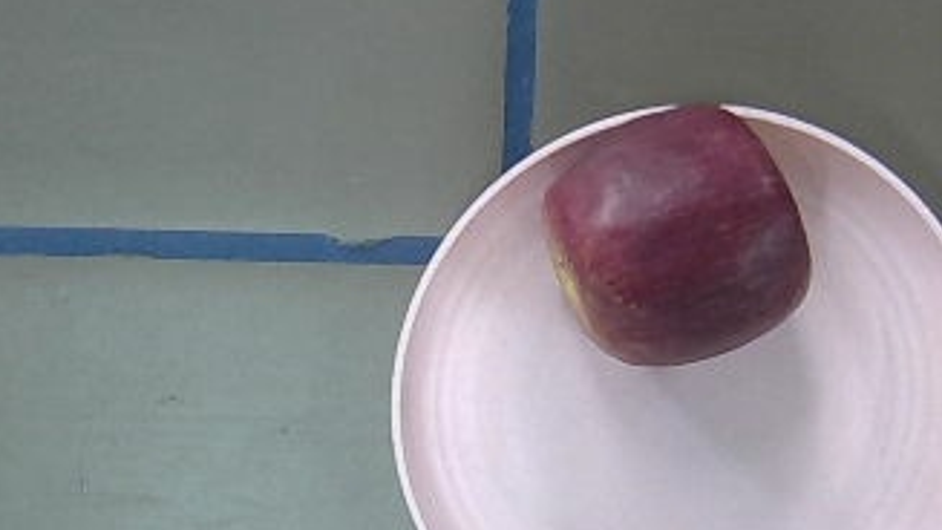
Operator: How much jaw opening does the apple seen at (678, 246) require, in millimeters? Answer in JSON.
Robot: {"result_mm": 70}
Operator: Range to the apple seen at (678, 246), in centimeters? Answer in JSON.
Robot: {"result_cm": 38.3}
